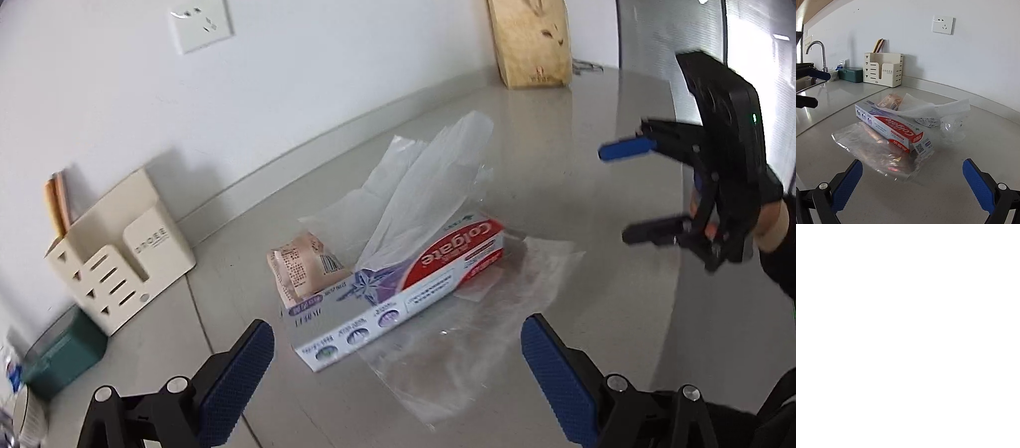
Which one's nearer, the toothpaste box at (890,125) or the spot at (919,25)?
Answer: The toothpaste box at (890,125)
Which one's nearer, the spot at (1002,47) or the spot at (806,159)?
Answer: The spot at (806,159)
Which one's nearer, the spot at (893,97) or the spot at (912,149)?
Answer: The spot at (912,149)
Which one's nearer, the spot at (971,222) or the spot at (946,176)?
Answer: The spot at (971,222)
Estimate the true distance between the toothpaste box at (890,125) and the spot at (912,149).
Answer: 6.4 centimetres
